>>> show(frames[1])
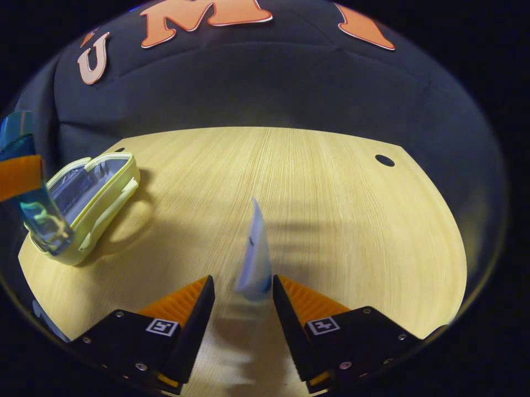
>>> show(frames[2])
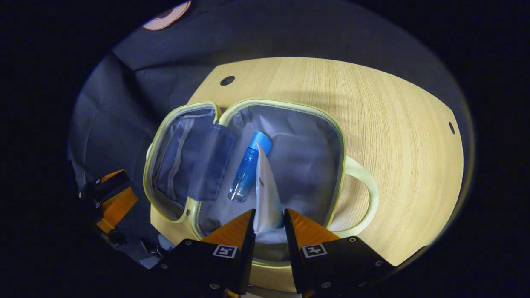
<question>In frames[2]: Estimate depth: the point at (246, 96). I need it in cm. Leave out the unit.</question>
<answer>34.9</answer>
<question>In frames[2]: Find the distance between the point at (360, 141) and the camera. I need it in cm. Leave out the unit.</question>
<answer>22.9</answer>
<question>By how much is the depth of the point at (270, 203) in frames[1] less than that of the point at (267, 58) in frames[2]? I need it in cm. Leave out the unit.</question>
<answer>10.9</answer>
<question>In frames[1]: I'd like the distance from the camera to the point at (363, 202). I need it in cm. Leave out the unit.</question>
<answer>27.1</answer>
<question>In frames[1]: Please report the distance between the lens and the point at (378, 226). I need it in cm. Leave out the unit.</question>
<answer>23.4</answer>
